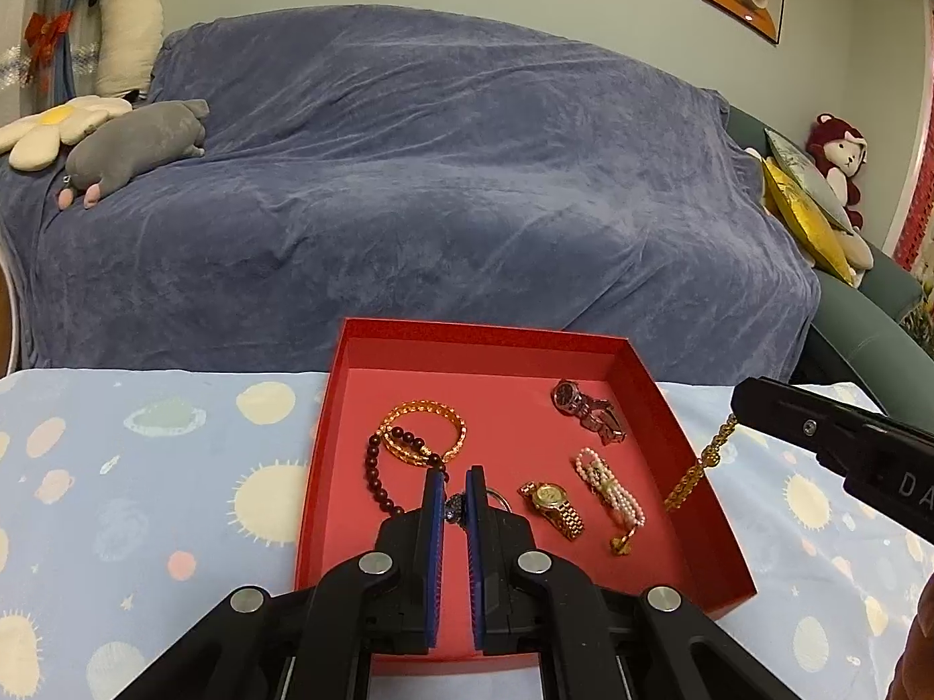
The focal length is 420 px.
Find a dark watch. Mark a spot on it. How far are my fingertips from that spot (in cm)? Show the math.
Where the fingertips would meet: at (457, 488), depth ≈ 13.1 cm
Dark watch: at (586, 409), depth ≈ 32.5 cm
Forward = object depth − fingertip depth = 32.5 − 13.1 = 19.4 cm
Right of the fingertips ≈ 10.4 cm
Down from the fingertips ≈ -1.1 cm
Distance = √(forward² + right² + down²) = √(19.4² + 10.4² + (-1.1)²) = 22.0 cm
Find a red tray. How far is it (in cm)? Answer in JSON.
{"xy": [651, 414], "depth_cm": 29.9}
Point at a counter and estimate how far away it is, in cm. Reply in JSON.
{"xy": [119, 518], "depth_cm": 19.3}
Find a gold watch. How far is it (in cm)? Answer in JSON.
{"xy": [554, 506], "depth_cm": 24.5}
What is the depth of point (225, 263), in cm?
66.8
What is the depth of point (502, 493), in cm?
26.9
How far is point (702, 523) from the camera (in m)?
0.226
